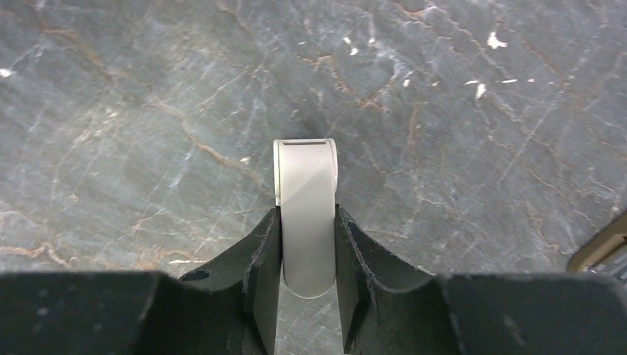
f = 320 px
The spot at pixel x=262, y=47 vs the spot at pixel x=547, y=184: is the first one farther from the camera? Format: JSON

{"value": false}

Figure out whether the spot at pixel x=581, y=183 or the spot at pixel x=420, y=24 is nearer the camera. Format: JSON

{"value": "spot at pixel x=420, y=24"}

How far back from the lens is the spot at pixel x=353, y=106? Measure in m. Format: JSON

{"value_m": 0.160}

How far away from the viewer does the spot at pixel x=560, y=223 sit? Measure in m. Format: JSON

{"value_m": 0.198}

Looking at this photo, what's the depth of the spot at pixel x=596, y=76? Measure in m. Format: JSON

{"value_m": 0.177}

